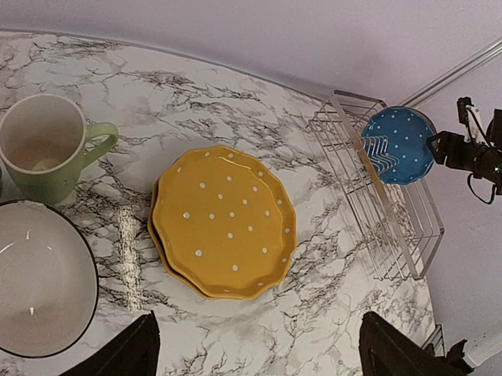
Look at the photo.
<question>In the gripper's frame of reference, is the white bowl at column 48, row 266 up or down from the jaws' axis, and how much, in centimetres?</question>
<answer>Down by 6.6 cm</answer>
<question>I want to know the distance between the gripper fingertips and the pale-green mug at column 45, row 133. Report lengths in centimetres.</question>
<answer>26.5 cm</answer>
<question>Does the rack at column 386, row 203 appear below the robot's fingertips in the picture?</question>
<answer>No</answer>
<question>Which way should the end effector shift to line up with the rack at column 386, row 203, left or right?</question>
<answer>Right</answer>
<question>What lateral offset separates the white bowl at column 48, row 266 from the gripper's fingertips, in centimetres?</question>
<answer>Left by 21.3 cm</answer>
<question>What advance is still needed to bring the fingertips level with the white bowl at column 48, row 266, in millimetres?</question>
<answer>92 mm</answer>
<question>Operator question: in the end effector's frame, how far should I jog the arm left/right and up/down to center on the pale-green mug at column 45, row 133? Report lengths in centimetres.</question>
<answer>Left by 21.3 cm, up by 5.7 cm</answer>
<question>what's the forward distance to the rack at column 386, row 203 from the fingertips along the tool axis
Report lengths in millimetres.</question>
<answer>334 mm</answer>
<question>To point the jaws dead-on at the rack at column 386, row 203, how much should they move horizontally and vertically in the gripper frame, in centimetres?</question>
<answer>Right by 23.5 cm, down by 11.4 cm</answer>
